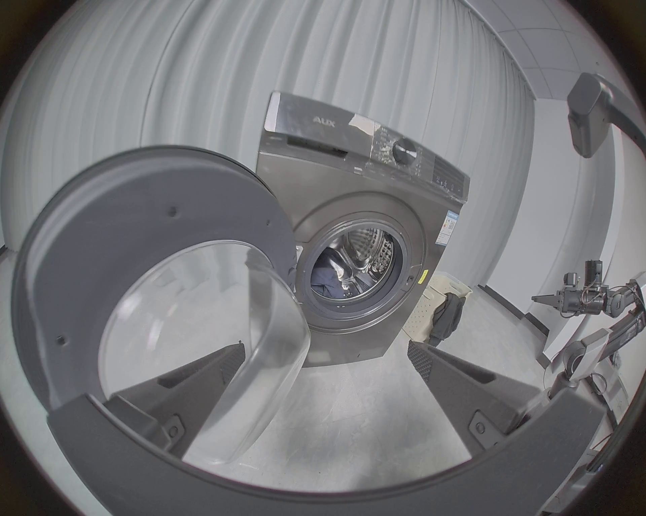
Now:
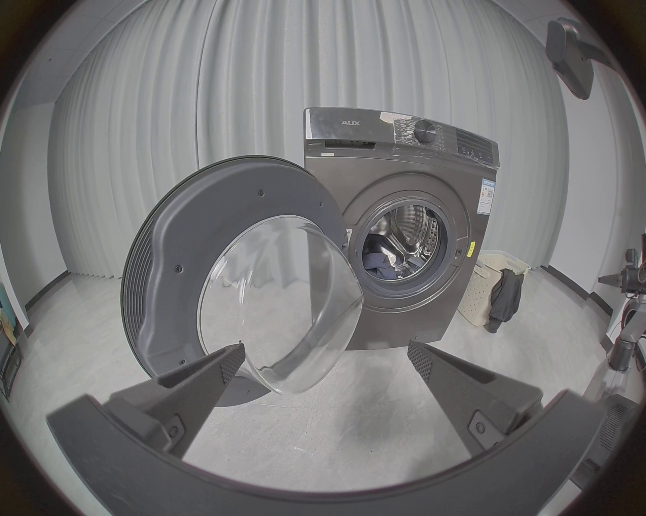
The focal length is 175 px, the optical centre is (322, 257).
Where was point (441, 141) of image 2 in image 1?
[418, 166]
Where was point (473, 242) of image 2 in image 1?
[426, 270]
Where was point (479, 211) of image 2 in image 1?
[438, 241]
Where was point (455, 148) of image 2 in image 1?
[430, 176]
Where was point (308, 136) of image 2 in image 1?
[269, 127]
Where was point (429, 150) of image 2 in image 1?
[404, 173]
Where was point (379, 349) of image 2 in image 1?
[321, 366]
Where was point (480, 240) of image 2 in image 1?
[432, 269]
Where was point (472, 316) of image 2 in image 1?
[413, 332]
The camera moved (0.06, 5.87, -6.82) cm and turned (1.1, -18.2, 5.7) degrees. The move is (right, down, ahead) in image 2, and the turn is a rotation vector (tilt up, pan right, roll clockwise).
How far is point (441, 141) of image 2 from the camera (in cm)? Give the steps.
In image 1: (418, 166)
Lens distortion: too large to triangulate
Estimated depth ≈ 34.3 cm
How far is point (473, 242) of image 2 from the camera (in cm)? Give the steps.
In image 1: (426, 270)
Lens distortion: too large to triangulate
Estimated depth ≈ 46.3 cm
